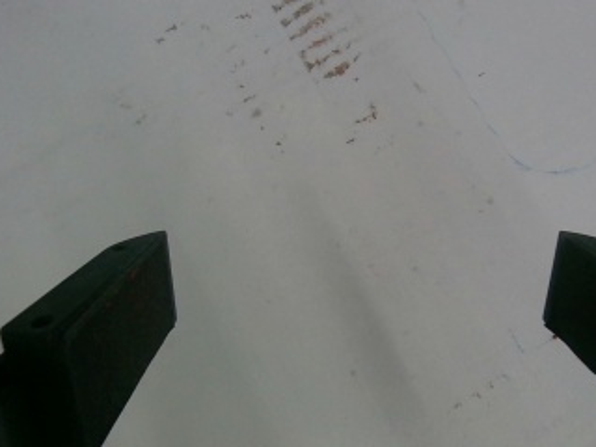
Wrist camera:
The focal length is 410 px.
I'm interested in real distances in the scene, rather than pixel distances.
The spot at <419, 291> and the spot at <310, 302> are 5.9 centimetres apart.
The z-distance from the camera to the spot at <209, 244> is 22.6 centimetres.
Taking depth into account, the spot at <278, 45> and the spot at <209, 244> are 12.5 centimetres apart.
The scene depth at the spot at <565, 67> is 22.8 centimetres.
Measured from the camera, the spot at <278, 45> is 24.2 centimetres away.
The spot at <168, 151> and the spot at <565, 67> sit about 23.7 centimetres from each other.
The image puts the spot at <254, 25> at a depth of 24.5 centimetres.
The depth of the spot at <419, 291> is 21.3 centimetres.
